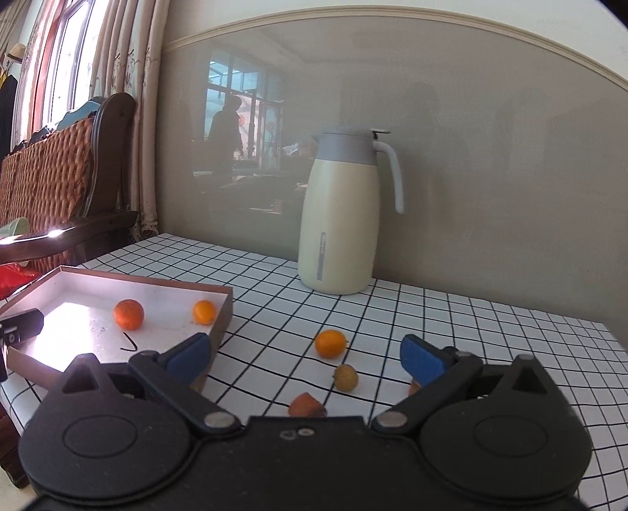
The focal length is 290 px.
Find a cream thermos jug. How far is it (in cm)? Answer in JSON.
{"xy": [341, 208], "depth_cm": 44.3}
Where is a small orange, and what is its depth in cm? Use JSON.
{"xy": [127, 313], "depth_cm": 32.1}
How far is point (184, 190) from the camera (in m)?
0.718
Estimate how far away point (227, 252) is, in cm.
63.8
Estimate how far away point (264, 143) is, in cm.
60.2
